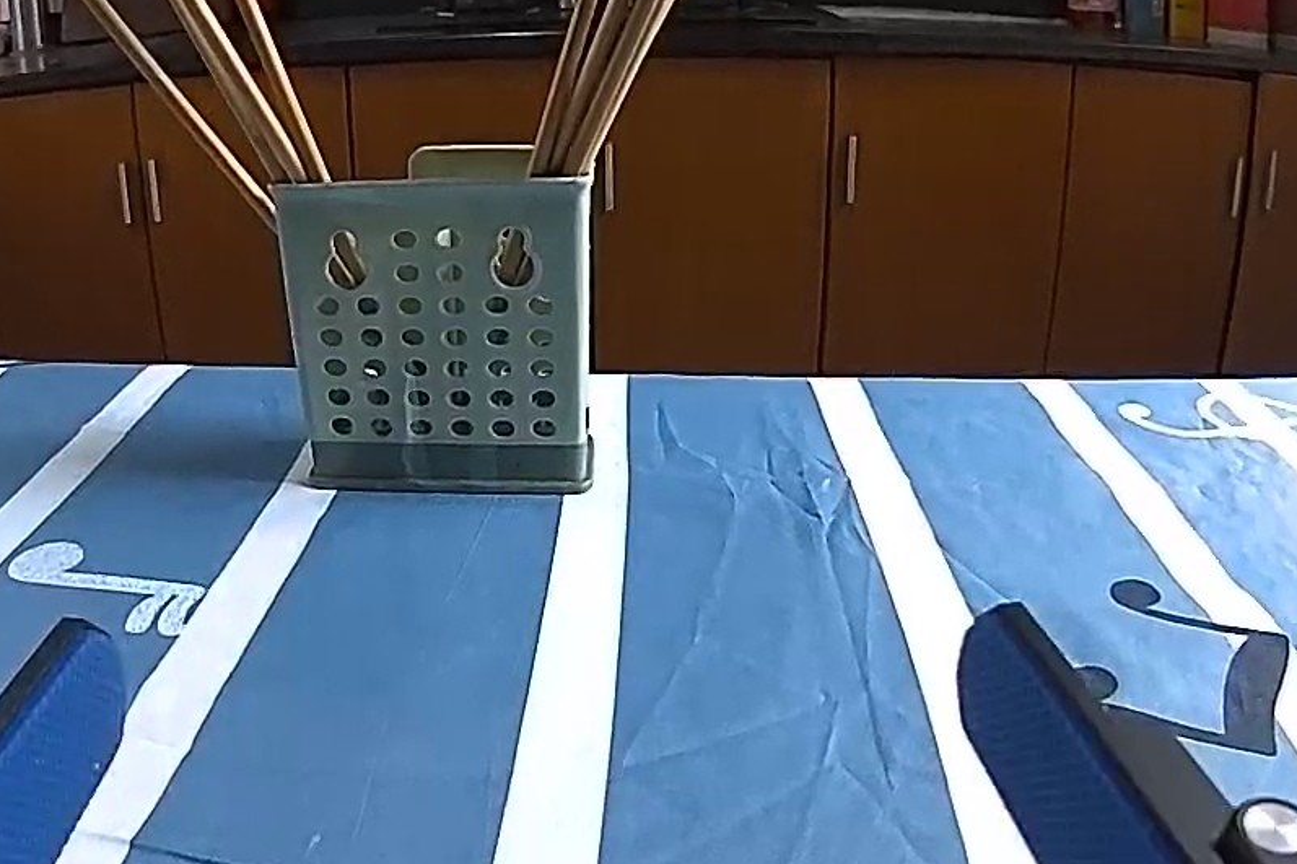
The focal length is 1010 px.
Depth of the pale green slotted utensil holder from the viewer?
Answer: Approximately 41.5 cm.
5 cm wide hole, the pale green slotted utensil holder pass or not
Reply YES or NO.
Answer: NO.
